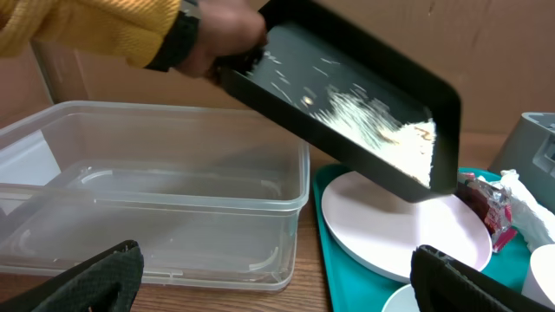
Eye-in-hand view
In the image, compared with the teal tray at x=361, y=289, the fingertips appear higher.
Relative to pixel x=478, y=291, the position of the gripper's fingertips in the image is higher.
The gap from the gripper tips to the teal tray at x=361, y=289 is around 21.1 cm.
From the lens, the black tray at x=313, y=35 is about 36.9 cm away.
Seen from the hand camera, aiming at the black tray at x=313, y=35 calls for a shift up.
